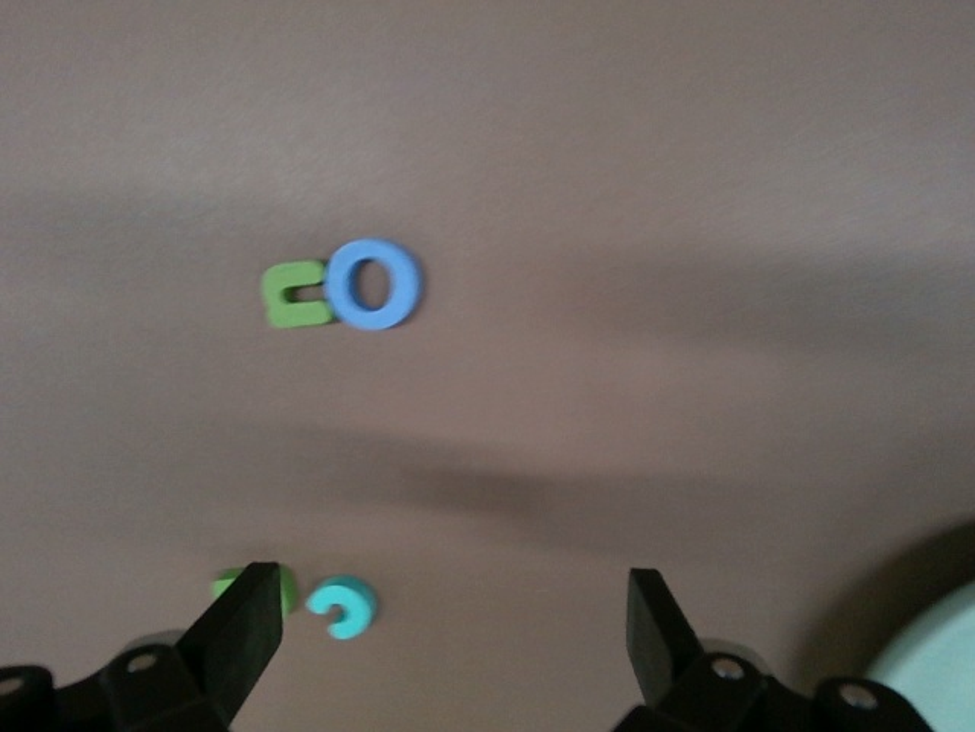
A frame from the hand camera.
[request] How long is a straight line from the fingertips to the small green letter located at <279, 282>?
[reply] My estimate: 12.5 cm.
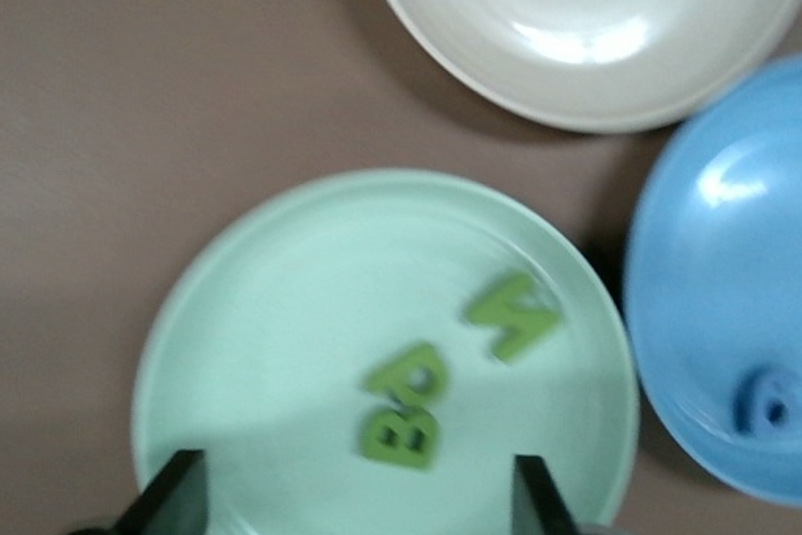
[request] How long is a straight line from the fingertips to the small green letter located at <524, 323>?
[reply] My estimate: 11.8 cm.
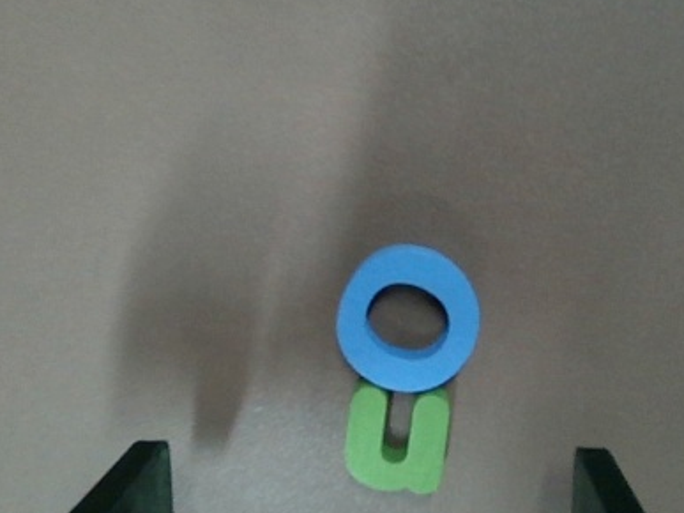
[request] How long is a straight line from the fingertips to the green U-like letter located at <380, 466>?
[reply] My estimate: 0.9 cm.
